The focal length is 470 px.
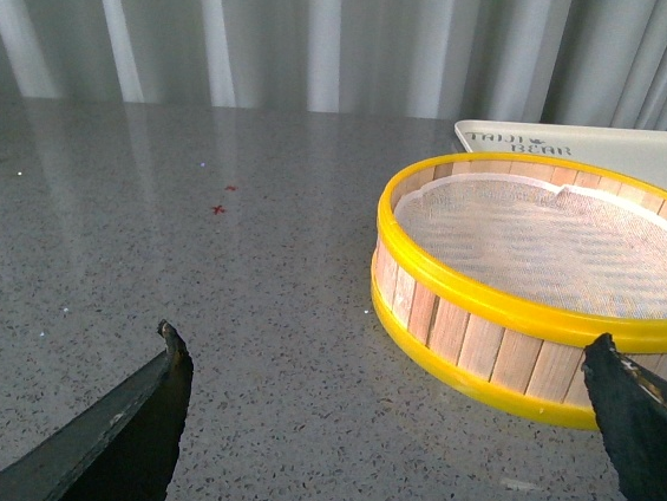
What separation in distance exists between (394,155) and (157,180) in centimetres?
27.3

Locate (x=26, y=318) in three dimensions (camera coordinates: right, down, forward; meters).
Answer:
(-0.191, 0.042, 0.293)

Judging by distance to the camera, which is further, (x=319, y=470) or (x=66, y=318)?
(x=66, y=318)

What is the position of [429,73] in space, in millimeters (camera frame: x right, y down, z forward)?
(139, -255, 683)

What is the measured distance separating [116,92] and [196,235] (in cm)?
47.8

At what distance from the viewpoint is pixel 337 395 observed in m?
0.248

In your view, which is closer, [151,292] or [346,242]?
[151,292]

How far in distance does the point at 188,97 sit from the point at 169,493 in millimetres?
657

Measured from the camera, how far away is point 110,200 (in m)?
0.440

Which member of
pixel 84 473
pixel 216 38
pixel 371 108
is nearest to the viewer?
pixel 84 473

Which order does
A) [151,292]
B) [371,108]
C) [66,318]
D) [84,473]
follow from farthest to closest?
[371,108]
[151,292]
[66,318]
[84,473]

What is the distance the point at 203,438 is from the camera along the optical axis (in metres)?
0.223

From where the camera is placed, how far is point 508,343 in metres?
0.224

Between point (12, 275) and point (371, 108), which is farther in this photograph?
point (371, 108)

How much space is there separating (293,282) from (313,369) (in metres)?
0.085

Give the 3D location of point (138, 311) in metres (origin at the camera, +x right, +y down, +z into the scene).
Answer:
(-0.125, 0.039, 0.303)

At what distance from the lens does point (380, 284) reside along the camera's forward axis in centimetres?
29.5

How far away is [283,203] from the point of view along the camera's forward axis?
44.5 centimetres

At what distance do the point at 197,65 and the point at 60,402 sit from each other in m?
0.594

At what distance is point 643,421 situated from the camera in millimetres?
81

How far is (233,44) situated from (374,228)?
1.362ft

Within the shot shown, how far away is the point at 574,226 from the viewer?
0.364m

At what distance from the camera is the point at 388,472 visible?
0.691 feet
